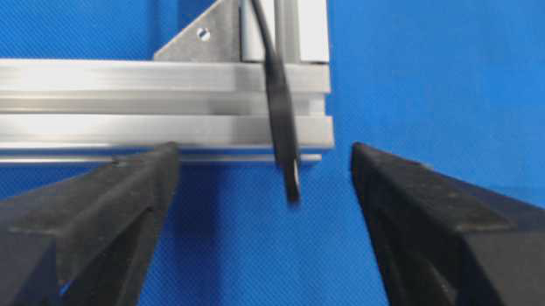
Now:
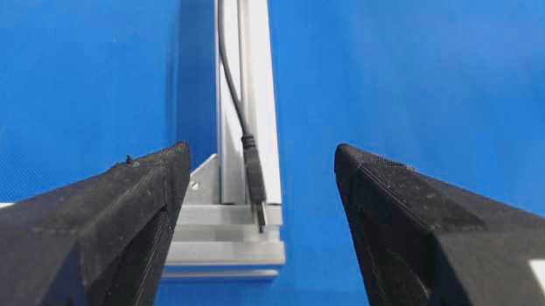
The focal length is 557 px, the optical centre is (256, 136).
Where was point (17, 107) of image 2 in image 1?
out of view
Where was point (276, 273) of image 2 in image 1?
[320, 157]
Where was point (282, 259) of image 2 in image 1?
[330, 142]
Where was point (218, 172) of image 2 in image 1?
[237, 16]
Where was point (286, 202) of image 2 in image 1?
[334, 60]
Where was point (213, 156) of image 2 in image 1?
out of view
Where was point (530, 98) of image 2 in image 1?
out of view
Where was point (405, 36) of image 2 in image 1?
out of view
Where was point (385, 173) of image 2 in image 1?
on the gripper
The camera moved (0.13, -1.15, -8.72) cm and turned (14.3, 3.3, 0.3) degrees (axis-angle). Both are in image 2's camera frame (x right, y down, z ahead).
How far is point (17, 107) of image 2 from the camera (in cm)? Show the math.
Match in image 1: out of view, so can't triangulate
Depth ≈ 31.7 cm
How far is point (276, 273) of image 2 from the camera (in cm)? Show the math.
Match in image 1: (320, 157)
Lens distortion: small
Without the rotation = (320, 157) rotated by (-14.3, -3.3, -0.3) degrees = (290, 300)
Shift in y = 300 − 273 = 27 px
Pixels from centre = 300 − 136 = 164 px
Depth = (focal length × move down − pixels from centre × move ahead) / shift = (557 × (-1.15) − 164 × (-8.72)) / 27 = (-640.55 − (-1430.08)) / 27 = 789.53 / 27 = 29.2 cm
